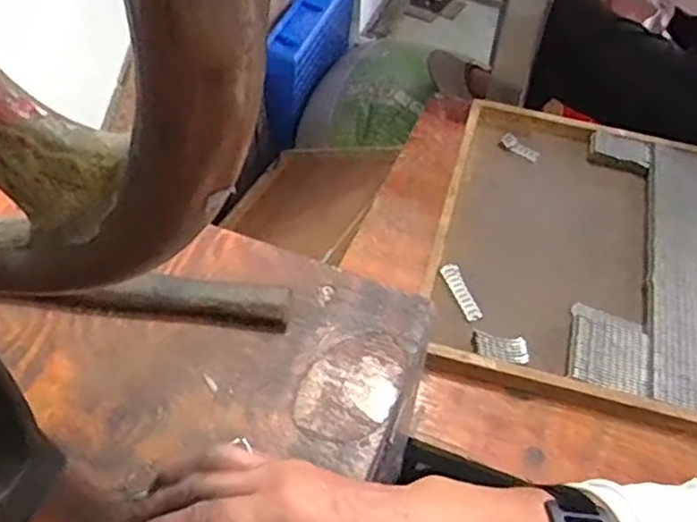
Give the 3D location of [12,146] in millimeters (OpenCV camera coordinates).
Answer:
(-112, -38, 233)

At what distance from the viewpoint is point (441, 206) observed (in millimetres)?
811

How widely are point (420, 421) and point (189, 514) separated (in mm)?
385

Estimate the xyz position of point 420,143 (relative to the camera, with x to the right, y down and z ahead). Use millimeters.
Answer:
(94, -153, 876)

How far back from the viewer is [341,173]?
1.078 metres

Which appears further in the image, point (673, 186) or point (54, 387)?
point (673, 186)

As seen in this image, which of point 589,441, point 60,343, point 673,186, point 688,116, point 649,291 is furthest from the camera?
point 688,116

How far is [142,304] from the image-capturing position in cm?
44.0

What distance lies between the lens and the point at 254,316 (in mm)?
434

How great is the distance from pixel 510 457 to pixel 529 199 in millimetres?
342

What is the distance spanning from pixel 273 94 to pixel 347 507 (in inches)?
41.43

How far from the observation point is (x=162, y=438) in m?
0.391

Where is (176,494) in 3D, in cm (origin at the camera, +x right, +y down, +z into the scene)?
(-7.7, 10.5, 30.8)

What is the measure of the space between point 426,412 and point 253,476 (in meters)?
0.370

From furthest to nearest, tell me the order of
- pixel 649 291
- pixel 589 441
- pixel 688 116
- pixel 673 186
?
pixel 688 116
pixel 673 186
pixel 649 291
pixel 589 441

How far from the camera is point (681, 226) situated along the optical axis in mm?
766

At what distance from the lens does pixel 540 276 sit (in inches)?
29.86

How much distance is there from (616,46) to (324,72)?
23.57 inches

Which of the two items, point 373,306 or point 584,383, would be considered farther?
point 584,383

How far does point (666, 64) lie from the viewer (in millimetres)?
938

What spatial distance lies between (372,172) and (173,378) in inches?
25.99

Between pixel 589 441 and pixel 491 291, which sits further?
pixel 491 291

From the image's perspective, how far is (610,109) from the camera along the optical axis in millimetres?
1032
